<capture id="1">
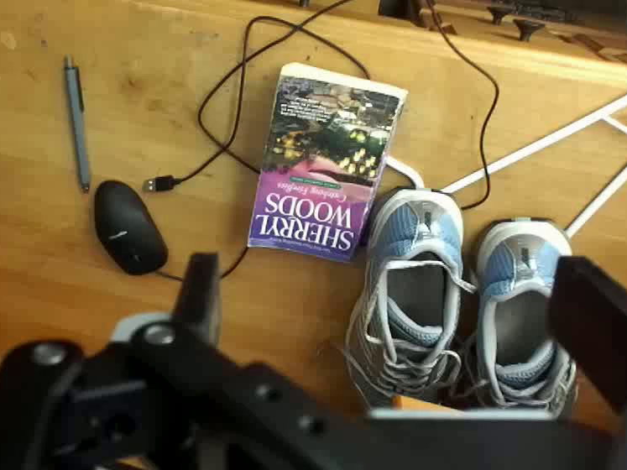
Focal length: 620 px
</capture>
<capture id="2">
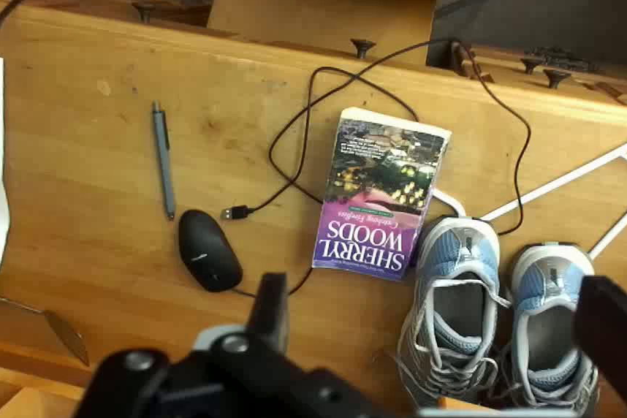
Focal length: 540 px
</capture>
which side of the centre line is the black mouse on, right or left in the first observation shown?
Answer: left
